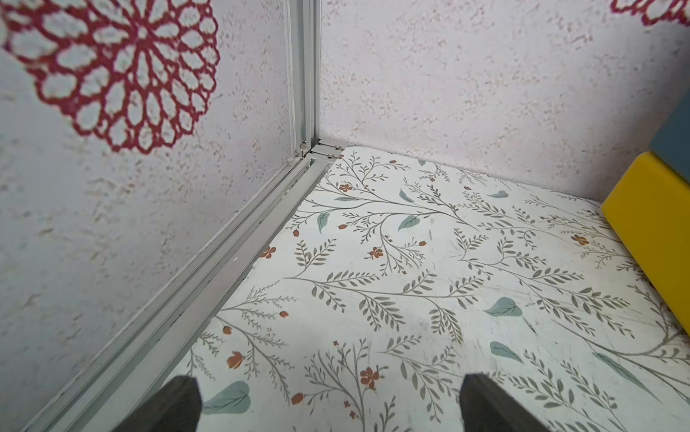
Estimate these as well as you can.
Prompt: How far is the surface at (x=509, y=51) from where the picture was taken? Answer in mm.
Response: 350 millimeters

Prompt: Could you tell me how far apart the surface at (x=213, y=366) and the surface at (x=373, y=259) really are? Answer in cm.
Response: 15.3 centimeters

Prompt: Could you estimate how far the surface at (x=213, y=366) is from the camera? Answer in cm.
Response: 19.7 centimeters

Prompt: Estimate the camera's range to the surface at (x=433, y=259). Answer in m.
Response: 0.279 meters

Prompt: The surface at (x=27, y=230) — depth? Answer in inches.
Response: 7.0 inches

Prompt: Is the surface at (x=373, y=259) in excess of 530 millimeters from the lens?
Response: no

